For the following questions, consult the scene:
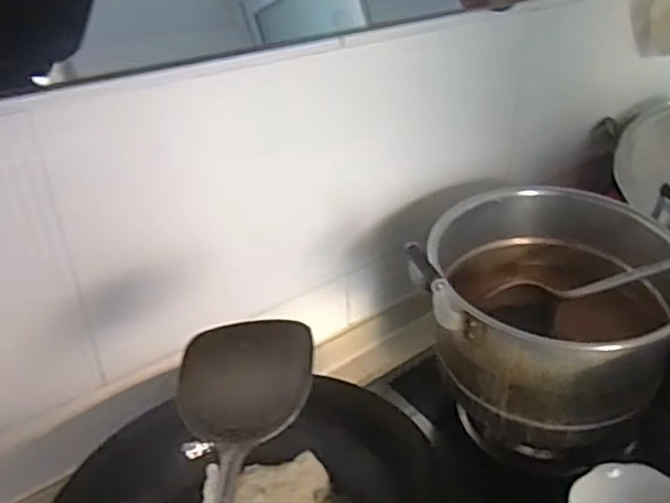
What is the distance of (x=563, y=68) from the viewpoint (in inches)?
43.55

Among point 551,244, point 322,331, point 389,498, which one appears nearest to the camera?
point 389,498

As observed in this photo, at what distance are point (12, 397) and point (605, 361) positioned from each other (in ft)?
1.89

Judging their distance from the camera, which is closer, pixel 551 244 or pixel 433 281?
pixel 433 281

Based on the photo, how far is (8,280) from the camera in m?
0.68

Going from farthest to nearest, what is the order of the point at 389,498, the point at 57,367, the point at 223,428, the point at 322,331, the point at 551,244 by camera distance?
the point at 322,331, the point at 551,244, the point at 57,367, the point at 389,498, the point at 223,428

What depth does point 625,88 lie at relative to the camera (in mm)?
1098

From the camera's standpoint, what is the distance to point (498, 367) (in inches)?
25.85

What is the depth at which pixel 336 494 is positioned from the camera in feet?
2.21

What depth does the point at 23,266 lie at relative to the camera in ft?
2.21

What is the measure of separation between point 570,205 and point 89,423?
0.60 m

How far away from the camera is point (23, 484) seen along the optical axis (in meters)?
0.73

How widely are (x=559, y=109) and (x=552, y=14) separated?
7.25 inches

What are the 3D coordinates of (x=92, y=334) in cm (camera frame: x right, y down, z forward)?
(-23.0, 7.9, 71.0)

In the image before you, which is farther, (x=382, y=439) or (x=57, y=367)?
(x=57, y=367)

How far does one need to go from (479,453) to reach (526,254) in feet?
0.84

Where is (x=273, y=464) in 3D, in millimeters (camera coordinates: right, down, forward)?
(-55, 210, 695)

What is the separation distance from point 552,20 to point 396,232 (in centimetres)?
48.6

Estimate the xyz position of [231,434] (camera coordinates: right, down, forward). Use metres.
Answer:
(-0.059, 0.111, 0.432)

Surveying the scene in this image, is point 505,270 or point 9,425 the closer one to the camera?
point 9,425

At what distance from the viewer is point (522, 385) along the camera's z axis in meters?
0.65

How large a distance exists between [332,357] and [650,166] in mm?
644

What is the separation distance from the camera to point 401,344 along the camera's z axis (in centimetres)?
90.7
